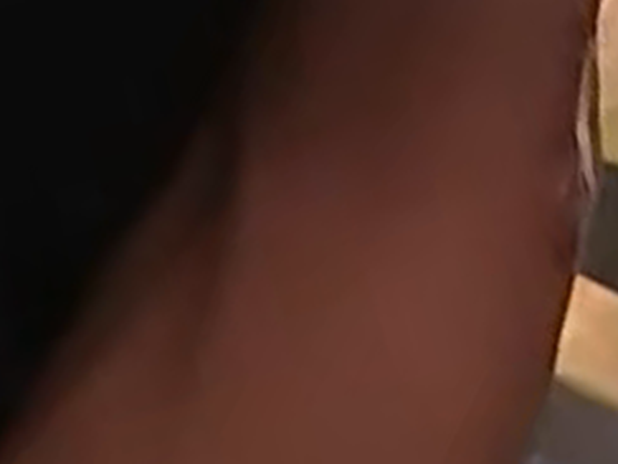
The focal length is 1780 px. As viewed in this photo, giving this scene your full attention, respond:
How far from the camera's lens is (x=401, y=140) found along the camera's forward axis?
252 millimetres

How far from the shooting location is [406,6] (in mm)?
243

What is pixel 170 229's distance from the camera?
0.281m

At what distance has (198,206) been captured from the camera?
0.915ft

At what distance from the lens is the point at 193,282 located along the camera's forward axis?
276 millimetres

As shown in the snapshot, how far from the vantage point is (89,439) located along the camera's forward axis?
27.5 centimetres
